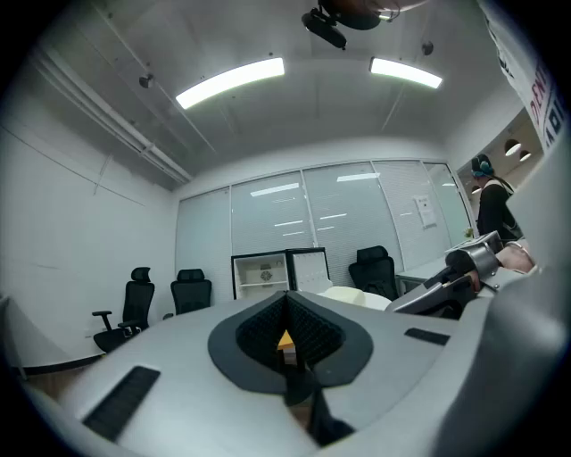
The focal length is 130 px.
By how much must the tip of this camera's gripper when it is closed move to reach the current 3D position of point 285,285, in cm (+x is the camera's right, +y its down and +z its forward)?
(-0.3, 40.8, 90.5)

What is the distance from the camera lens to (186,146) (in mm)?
1876

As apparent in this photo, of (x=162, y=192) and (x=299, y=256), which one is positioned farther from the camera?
(x=162, y=192)

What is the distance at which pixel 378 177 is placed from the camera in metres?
1.621

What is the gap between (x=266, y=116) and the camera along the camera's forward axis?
2.008m

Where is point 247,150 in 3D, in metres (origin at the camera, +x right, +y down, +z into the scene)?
(-0.636, -1.297, 2.048)

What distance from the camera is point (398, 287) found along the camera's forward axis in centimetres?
127.5

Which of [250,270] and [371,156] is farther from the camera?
[371,156]

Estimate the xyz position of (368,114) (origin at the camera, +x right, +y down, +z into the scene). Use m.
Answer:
(1.648, -2.220, 1.931)

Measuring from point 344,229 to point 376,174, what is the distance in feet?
3.275

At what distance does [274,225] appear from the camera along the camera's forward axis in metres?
1.653

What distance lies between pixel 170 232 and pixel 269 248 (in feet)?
5.760

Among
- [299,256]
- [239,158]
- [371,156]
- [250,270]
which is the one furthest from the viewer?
[239,158]

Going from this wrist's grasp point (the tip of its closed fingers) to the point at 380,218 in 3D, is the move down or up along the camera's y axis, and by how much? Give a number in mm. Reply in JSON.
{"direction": "up", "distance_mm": 165}

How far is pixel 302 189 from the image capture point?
1728 mm

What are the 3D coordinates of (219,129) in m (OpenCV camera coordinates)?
(-1.204, -1.794, 2.017)

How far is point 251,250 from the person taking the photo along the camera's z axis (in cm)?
161.2

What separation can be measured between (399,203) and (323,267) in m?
1.483

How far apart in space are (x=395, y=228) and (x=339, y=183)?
0.935m

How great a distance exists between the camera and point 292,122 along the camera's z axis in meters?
2.097

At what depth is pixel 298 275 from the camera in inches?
32.81

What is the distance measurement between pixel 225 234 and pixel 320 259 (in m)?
1.297

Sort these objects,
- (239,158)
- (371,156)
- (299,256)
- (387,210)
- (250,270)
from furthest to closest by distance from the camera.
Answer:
(239,158) > (371,156) > (387,210) > (250,270) > (299,256)

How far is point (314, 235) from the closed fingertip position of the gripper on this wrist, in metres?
1.484

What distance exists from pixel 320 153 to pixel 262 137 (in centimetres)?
105.7

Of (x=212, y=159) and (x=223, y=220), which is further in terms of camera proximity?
(x=212, y=159)

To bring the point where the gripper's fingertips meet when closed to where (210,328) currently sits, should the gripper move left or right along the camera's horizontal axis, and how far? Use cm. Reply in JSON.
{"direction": "left", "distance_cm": 4.5}
